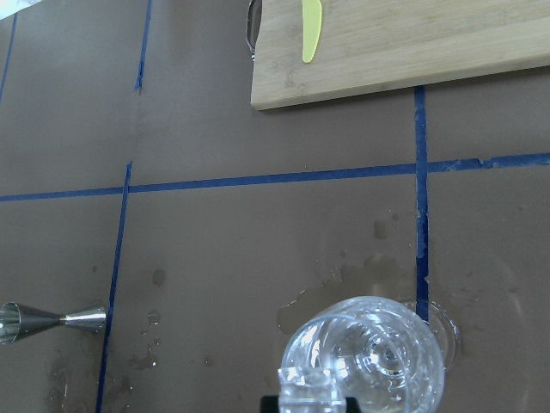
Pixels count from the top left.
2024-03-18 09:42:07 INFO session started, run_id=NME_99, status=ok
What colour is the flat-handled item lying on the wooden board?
It is yellow-green.
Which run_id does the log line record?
NME_99
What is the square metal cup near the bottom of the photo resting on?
The cup near the bottom is clear and round, not square metal, and it is over the brownish-grey tabletop.
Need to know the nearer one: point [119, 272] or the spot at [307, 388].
spot at [307, 388]
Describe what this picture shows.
A brownish-grey surface marked with strips of tape holds a wooden board with a small utensil on it, a shiny metal funnel-shaped object, a clear round container and some wet patches.
